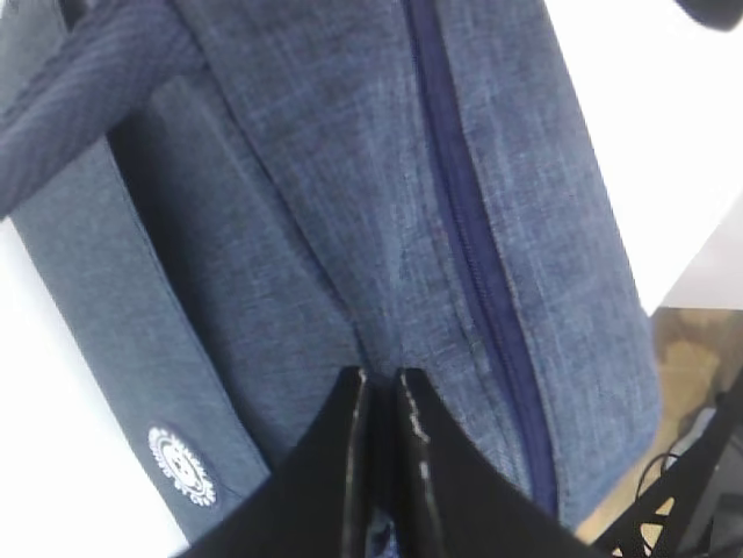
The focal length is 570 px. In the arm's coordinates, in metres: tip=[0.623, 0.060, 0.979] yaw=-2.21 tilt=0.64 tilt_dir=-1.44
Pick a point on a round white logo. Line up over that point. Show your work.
Round white logo: at (181, 466)
Spot straight below the gripper: (382, 410)
Gap right in the image: about -0.024 m
Gap up in the image: about -0.031 m
Image right, in the arm's axes = (cos(yaw), sin(yaw)) = (cos(-2.21), sin(-2.21)) = (-0.597, -0.803)
Image up, in the arm's axes = (-sin(yaw), cos(yaw)) = (0.803, -0.597)
Move = gap right * image right + gap up * image up = -0.024 * (-0.597, -0.803) + (-0.031) * (0.803, -0.597) = (-0.011, 0.038) m
Goal = tip + move = (0.623, 0.060) + (-0.011, 0.038) = (0.612, 0.098) m
Length of the move = sqrt((-0.011)^2 + 0.038^2) = 0.040 m
Already lined up (within 0.02 m)? 0.040 >= 0.02, so no
